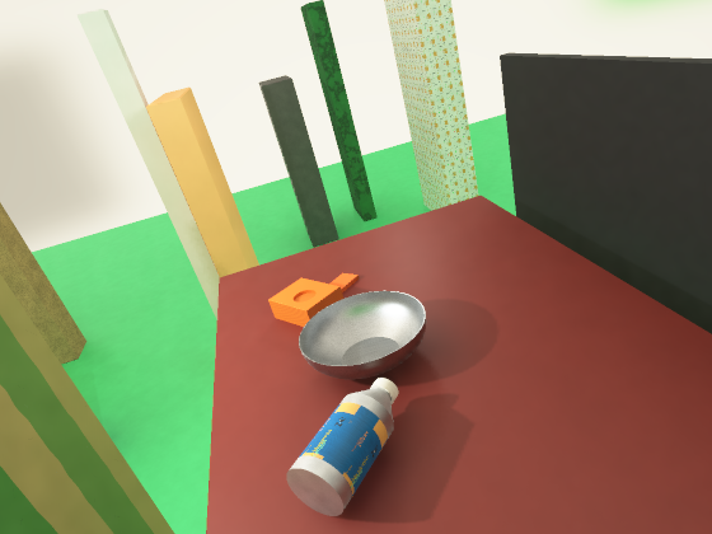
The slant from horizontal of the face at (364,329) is 29°.
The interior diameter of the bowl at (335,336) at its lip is 16.6 centimeters.
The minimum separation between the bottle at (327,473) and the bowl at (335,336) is 2.2 centimeters.
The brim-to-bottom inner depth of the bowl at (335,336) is 4.9 centimeters.
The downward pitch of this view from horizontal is 25°.
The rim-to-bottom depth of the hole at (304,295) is 0.6 centimeters.
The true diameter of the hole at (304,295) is 3.7 centimeters.
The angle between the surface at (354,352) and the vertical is 89°.
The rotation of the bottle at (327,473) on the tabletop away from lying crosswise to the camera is 59°.
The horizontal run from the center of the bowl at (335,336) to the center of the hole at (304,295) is 17.6 centimeters.
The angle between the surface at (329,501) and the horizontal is 90°.
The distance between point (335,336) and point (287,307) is 11.5 centimeters.
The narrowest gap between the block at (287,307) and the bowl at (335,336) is 4.9 centimeters.
